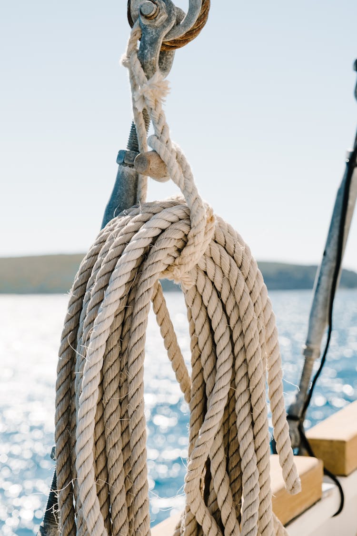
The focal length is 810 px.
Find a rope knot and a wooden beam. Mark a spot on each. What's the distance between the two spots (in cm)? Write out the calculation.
Rope knot: at (193, 252), depth ~ 87.7 cm
Wooden beam: at (280, 493), depth ~ 111.3 cm
Difference in the image plane ~ 34.9 cm
Depth difference = 111.3 - 87.7 = 23.6 cm
Total distance = sqrt(difference in the image plane**2 + depth difference**2) = sqrt(34.9**2 + 23.6**2) = 42.1 cm
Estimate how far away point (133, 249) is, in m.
0.865
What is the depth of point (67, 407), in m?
0.889
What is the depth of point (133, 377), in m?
0.863
